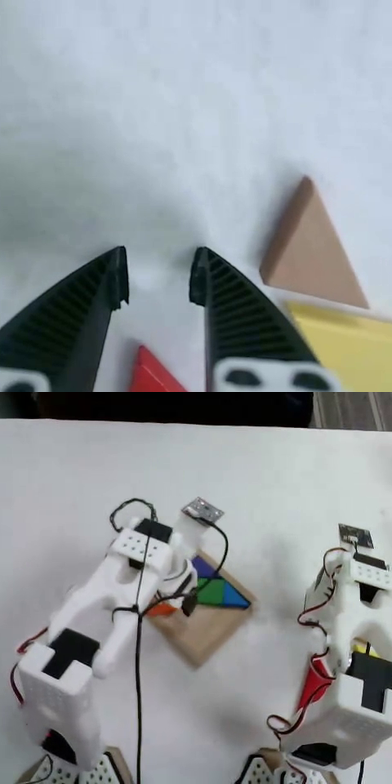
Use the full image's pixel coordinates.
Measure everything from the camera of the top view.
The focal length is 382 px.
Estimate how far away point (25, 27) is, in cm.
9.5
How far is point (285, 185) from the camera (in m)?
0.109
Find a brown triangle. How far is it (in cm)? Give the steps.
Position in the image: (311, 246)
Edges: (261, 276), (339, 241)
Apparent size = √((339 - 261)² + (276 - 241)²) = 85 px
True size ≈ 2.4 cm
Depth = focal length × true size / apparent size = 382 × 2.4 / 85 = 10.8 cm
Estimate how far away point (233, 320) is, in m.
0.092
